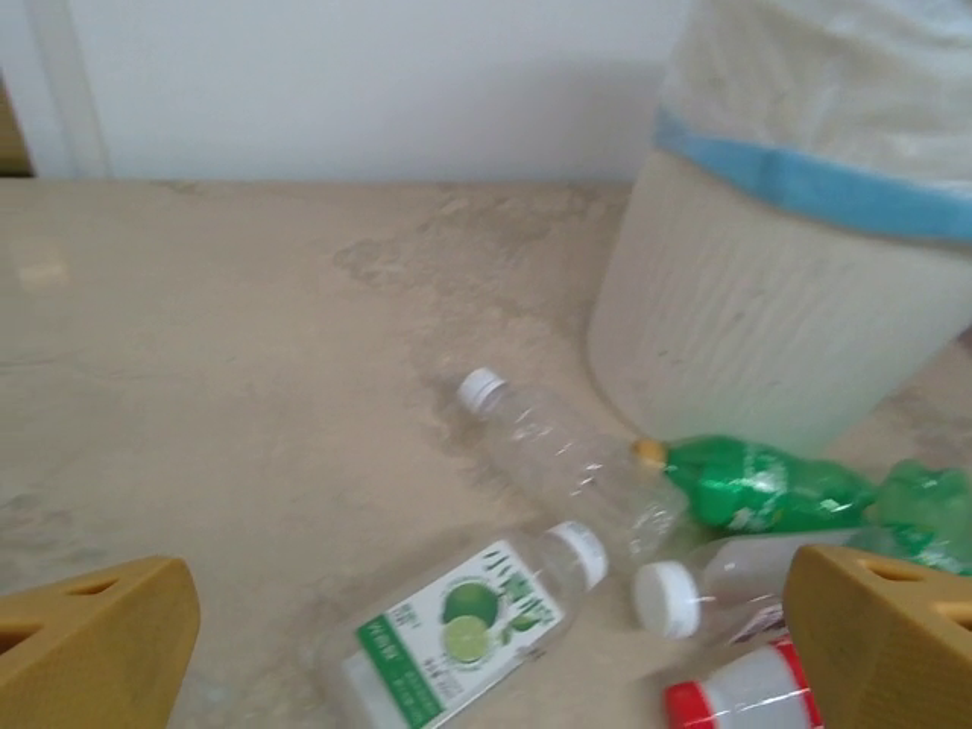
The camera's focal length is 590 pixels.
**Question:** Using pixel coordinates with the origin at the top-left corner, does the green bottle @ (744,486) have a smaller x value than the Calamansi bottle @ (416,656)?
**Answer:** No

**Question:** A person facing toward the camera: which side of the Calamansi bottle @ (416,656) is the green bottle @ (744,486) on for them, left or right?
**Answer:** Left

